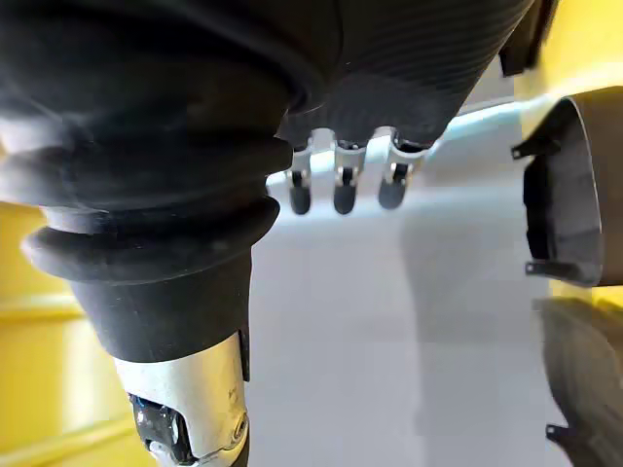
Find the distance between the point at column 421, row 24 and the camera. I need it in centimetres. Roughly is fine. Maybe 7 cm.
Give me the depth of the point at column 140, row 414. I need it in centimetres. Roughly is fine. Approximately 10 cm.
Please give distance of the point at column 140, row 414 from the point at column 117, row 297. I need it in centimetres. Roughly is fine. Just about 5 cm.
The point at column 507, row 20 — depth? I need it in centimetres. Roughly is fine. Maybe 7 cm.
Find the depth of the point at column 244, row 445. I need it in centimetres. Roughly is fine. That's 12 cm.
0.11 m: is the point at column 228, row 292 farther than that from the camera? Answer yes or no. no
